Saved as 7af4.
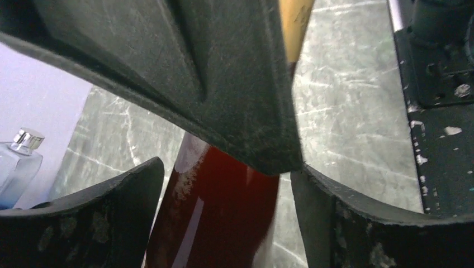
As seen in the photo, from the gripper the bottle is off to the left.
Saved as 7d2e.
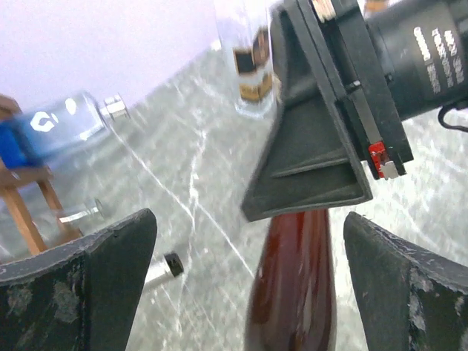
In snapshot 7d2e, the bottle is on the left.
